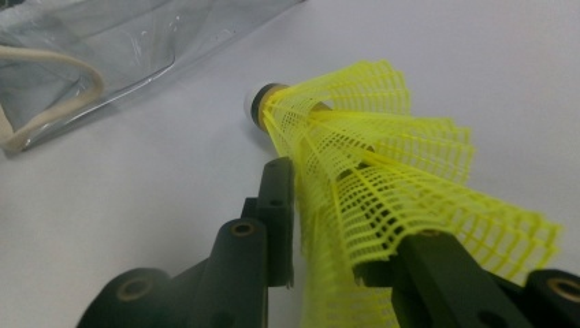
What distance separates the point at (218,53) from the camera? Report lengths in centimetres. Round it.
Estimated at 22 cm.
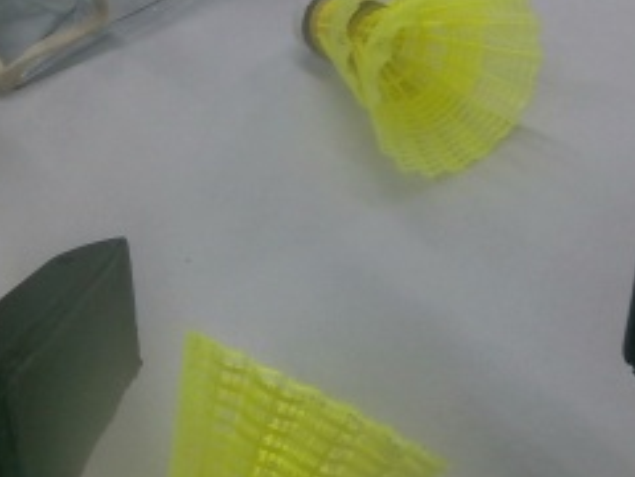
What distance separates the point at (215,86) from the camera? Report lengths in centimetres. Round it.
Estimated at 26 cm.
